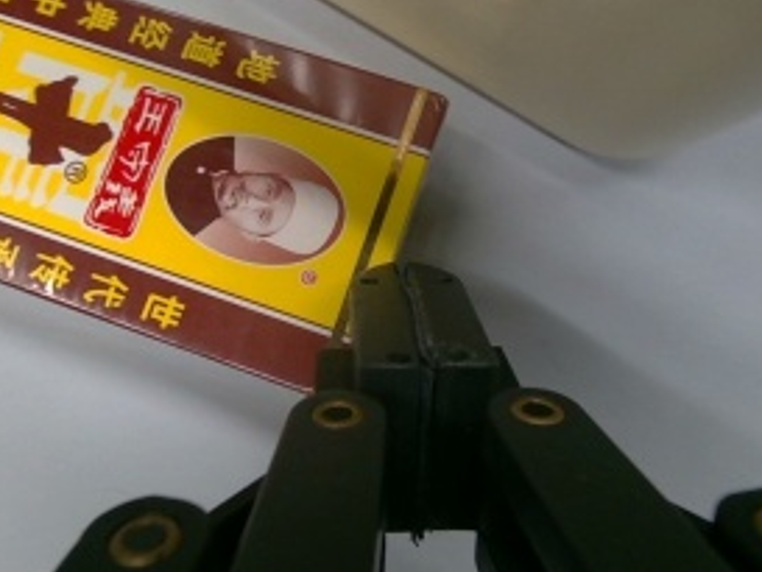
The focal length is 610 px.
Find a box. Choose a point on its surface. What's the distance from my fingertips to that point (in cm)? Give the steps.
Where the fingertips would meet: at (398, 306), depth ~ 11.2 cm
Box: at (118, 154), depth ~ 11.0 cm
Ahead = object depth - fingertip depth = 11.0 - 11.2 = -0.2 cm
Right of the fingertips ~ -5.1 cm
Down from the fingertips ~ -2.8 cm
Straight-line distance = sqrt(ahead**2 + right**2 + down**2) = sqrt((-0.2)**2 + (-5.1)**2 + (-2.8)**2) = 5.8 cm
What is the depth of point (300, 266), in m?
0.106
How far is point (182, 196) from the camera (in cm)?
10.8
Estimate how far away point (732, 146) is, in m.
0.136
